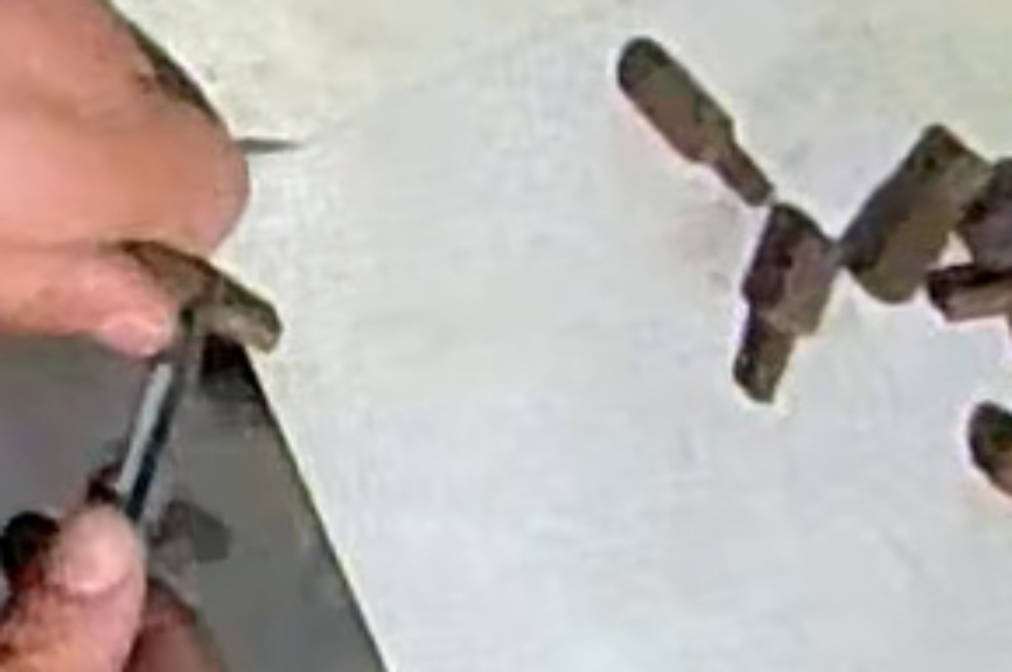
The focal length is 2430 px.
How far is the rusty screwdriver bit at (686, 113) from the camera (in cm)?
41.9
